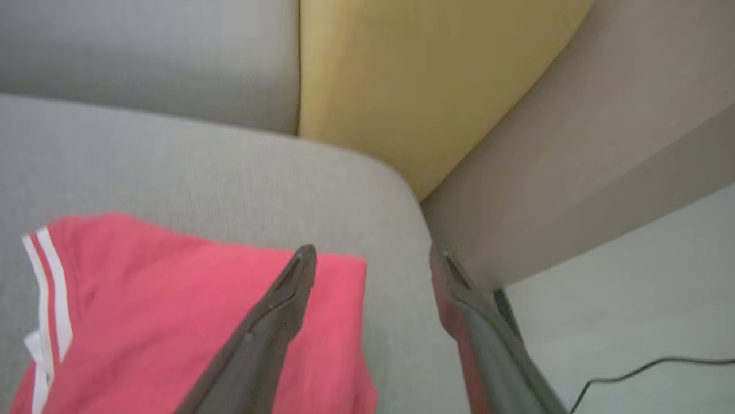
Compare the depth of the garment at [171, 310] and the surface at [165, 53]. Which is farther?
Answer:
The surface at [165, 53] sits farther back.
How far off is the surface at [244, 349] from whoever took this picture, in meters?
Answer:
0.066m.
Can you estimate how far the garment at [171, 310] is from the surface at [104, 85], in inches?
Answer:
Approximately 16.2in.
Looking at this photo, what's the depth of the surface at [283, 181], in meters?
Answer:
I'd estimate 0.313m.
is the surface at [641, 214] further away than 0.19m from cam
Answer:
yes
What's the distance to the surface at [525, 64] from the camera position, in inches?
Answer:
14.7in or so.
